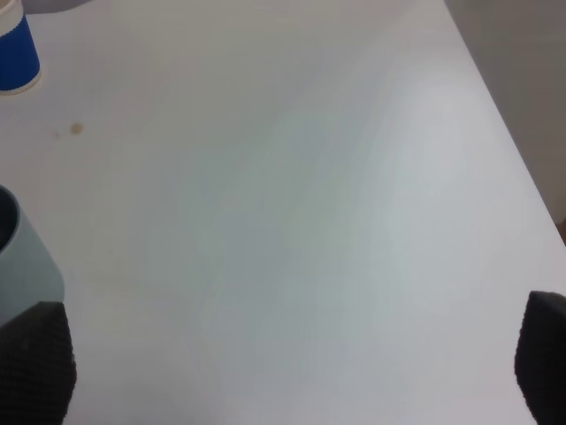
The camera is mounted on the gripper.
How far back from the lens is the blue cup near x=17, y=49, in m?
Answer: 0.475
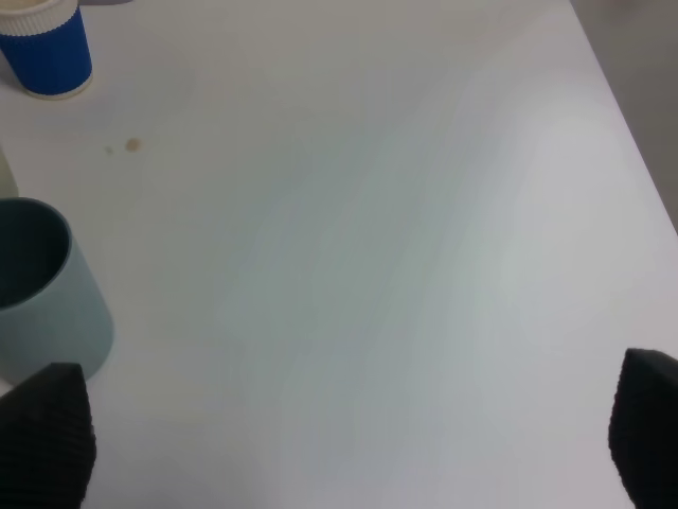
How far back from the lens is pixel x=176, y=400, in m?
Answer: 0.366
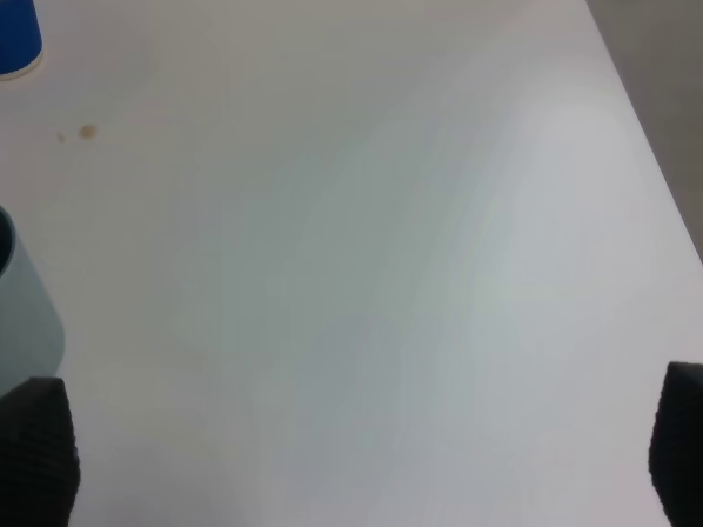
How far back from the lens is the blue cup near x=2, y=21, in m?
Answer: 0.462
